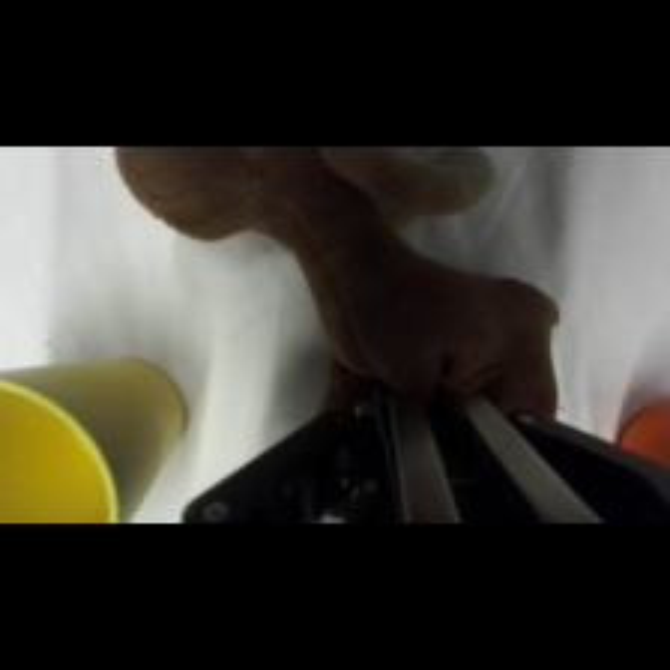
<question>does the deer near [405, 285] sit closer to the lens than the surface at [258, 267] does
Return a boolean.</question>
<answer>true</answer>
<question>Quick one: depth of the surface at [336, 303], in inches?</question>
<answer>approximately 5.4 in</answer>
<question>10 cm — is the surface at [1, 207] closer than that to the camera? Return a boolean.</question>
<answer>false</answer>
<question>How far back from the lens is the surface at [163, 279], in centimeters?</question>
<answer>approximately 17.6 cm</answer>
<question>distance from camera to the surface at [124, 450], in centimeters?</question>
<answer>approximately 11.8 cm</answer>
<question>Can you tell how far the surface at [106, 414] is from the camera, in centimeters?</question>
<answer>approximately 11.9 cm</answer>
